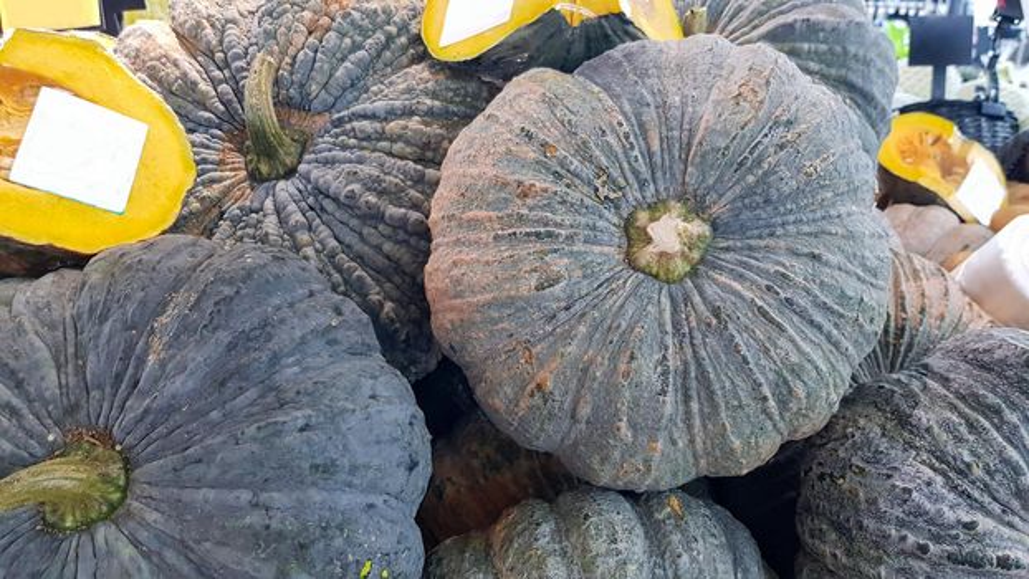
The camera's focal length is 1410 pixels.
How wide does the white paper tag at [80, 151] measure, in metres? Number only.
0.066
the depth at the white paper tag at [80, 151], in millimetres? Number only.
797
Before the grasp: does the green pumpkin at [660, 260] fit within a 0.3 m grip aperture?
yes
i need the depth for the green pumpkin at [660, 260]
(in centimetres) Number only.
75.9
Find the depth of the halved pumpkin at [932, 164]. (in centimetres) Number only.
147.2
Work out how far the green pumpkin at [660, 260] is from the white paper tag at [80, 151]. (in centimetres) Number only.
33.3
